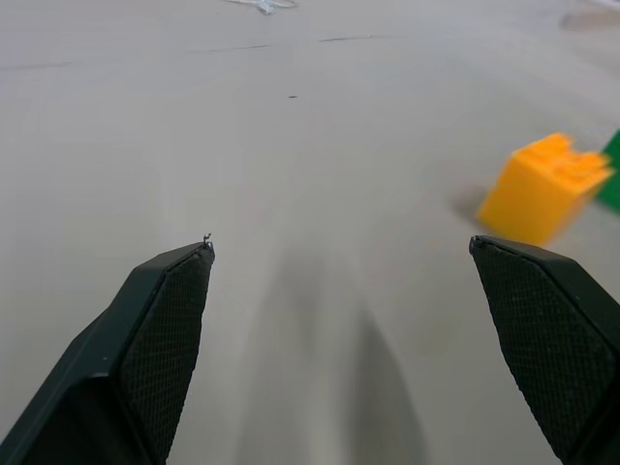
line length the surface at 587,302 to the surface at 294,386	3 inches
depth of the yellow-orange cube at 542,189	6 inches
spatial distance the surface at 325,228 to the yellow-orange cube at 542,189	3 inches
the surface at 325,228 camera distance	6 inches
